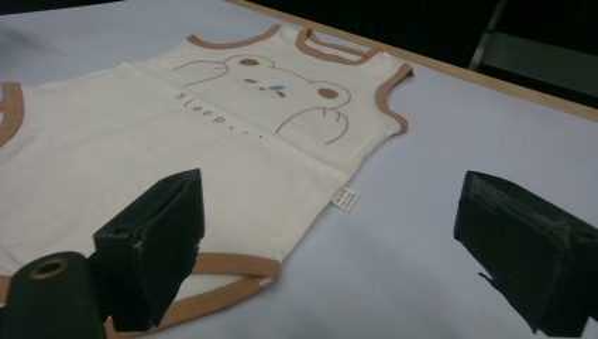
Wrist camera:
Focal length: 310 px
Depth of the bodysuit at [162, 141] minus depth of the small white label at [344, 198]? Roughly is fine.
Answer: Approx. 0.03 meters
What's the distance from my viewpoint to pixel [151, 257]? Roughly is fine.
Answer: Approx. 0.06 meters
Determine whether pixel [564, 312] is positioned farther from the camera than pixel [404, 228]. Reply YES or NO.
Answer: NO
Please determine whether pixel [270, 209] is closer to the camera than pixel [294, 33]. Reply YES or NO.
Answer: YES
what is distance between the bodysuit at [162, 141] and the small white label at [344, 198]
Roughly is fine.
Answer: Approx. 0.14 meters
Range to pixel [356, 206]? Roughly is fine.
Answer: Approx. 0.20 meters
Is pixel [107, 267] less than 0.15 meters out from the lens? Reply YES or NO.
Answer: YES
